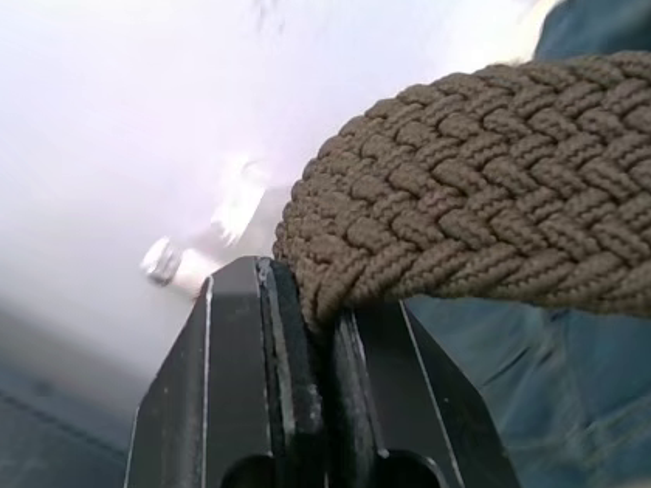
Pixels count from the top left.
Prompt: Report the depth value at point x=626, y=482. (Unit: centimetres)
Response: ~22.3 cm

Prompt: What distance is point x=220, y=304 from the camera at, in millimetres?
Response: ~70 mm

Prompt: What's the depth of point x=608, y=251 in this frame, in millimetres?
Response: ~67 mm

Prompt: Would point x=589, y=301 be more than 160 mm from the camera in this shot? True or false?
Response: false

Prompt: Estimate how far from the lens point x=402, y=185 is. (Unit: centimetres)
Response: ~7.3 cm

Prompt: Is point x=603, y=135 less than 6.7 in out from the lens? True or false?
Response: true

